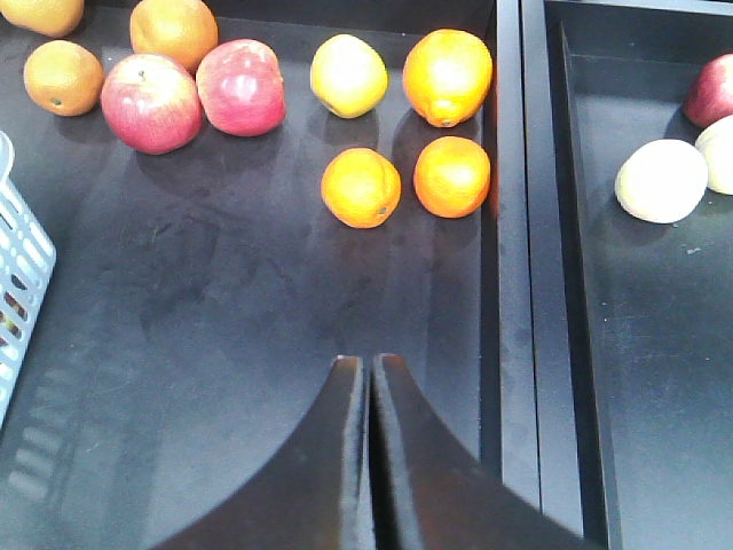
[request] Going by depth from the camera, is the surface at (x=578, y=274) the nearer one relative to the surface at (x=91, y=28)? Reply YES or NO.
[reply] YES
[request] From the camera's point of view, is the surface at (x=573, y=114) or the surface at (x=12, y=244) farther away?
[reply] Farther: the surface at (x=573, y=114)
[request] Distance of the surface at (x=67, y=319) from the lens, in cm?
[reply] The camera is 50.0 centimeters from the surface at (x=67, y=319).
